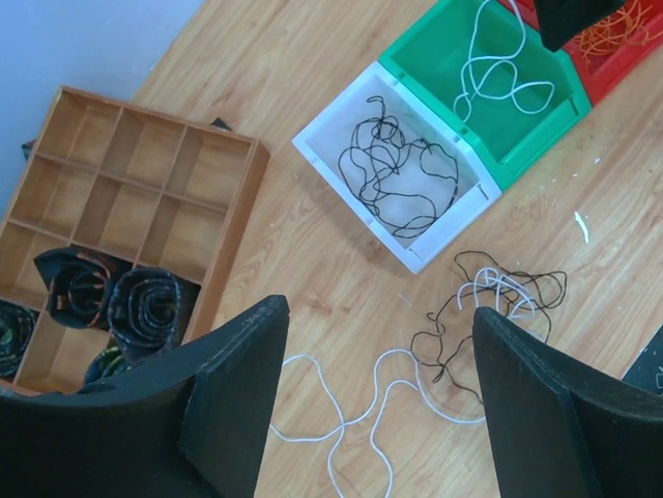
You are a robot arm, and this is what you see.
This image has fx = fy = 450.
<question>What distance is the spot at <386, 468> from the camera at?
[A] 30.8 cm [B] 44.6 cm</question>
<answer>[B] 44.6 cm</answer>
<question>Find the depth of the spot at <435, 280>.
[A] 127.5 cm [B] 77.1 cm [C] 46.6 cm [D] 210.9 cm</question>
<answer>[C] 46.6 cm</answer>
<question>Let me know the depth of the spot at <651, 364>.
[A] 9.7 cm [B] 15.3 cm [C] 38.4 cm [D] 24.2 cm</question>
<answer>[C] 38.4 cm</answer>
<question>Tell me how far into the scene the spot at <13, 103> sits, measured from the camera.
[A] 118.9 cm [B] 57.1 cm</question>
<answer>[B] 57.1 cm</answer>
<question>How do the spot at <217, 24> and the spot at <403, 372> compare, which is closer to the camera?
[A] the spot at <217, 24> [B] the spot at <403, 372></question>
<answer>[B] the spot at <403, 372></answer>
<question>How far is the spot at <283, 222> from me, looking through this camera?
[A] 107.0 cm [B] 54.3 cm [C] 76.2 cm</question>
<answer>[B] 54.3 cm</answer>
